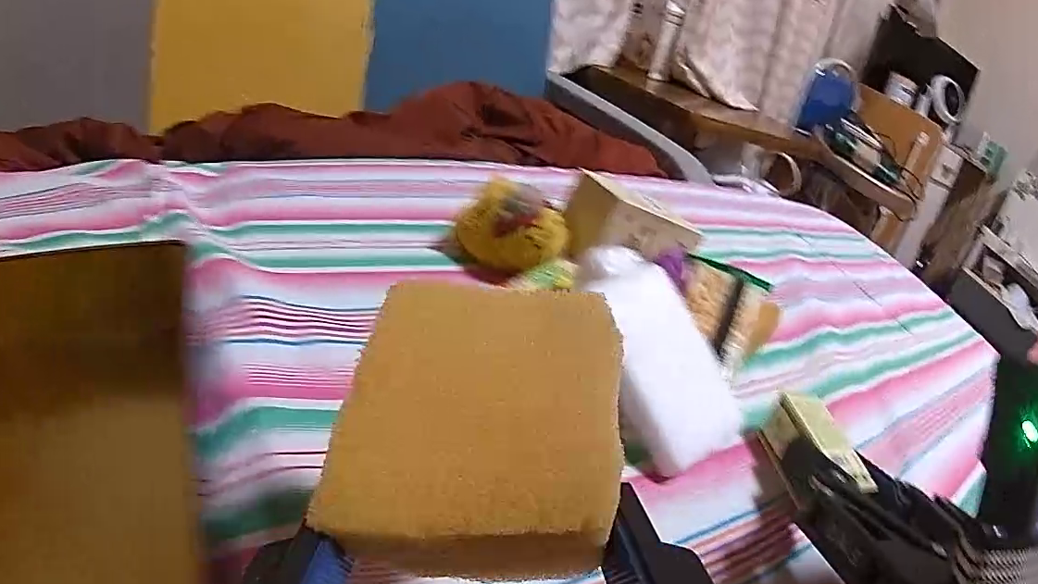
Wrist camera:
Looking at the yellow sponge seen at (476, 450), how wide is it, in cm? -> about 5.5cm
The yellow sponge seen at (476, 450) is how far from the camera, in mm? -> about 104mm
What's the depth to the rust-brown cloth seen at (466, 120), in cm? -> about 65.4cm
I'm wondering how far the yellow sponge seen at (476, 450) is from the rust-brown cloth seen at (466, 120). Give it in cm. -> about 62.1cm
